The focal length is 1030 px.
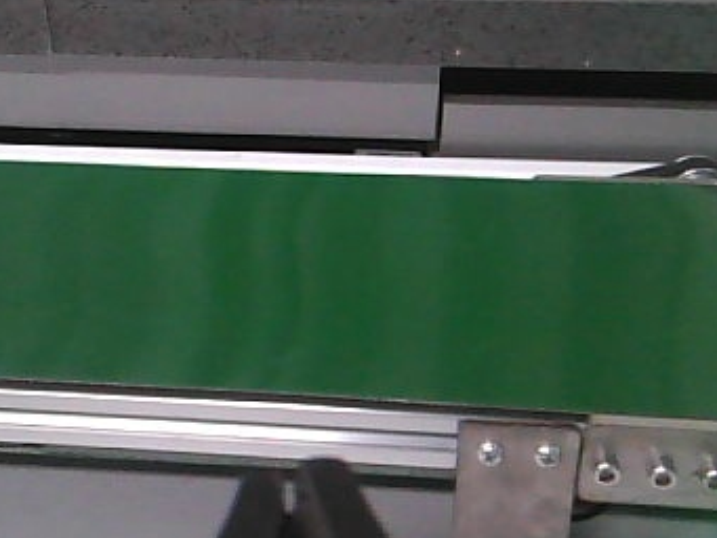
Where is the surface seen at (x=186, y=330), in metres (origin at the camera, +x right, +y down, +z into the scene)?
(-0.055, 0.020, 0.324)

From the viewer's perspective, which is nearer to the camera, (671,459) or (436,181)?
(671,459)

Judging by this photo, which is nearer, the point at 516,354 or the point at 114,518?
the point at 516,354

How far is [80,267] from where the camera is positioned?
357mm

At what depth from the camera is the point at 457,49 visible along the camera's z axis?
1.860 feet

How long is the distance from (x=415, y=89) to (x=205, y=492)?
310 mm

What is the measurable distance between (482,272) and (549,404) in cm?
7.5

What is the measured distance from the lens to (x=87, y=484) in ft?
1.196

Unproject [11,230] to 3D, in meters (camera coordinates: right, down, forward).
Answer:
(-0.130, -0.015, 0.380)

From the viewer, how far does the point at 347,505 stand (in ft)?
0.333

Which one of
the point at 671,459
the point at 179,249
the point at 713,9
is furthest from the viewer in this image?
the point at 713,9

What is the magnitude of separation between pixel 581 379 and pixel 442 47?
1.004ft

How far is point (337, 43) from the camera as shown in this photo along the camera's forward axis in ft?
1.874

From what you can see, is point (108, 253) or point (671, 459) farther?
point (108, 253)

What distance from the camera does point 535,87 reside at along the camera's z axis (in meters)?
0.595

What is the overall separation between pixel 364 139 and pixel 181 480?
0.301m

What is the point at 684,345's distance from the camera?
0.319 meters

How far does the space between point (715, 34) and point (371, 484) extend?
0.342m

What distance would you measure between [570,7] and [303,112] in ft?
0.531

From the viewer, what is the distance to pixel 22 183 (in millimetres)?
413

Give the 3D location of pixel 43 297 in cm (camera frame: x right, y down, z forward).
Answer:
(-10.6, 1.0, 34.0)

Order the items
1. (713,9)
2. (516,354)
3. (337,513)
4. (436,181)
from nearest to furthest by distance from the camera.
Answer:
(337,513)
(516,354)
(436,181)
(713,9)

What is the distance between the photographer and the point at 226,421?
30.1cm
